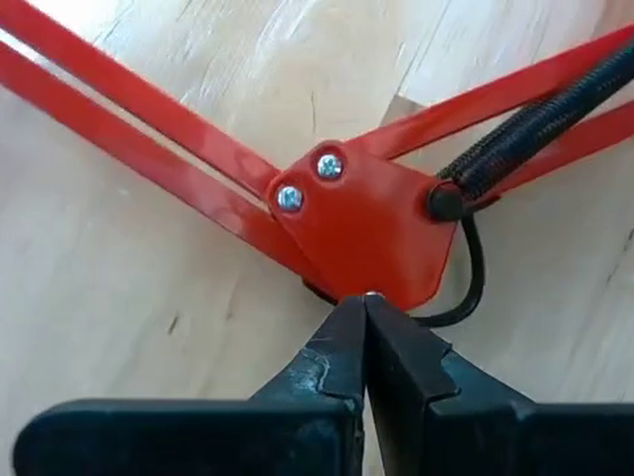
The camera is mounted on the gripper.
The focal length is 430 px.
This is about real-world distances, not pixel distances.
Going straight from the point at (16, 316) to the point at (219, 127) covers 9.6 centimeters.
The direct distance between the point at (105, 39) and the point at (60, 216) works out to 7.3 centimeters.
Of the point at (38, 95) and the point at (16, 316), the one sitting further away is the point at (16, 316).
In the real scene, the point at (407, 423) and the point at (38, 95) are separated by 12.2 centimeters, point to point.
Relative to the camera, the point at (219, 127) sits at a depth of 16.1 centimeters.
